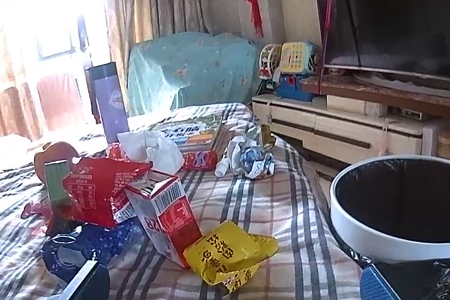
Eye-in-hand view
Considering only the image's vertical axis, the way the yellow packet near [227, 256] lies from the dark television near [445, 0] is down.
Which way the dark television moves to reach the yellow packet, left or right in the image: left.
toward the dark television, the camera-relative depth direction for the yellow packet: farther
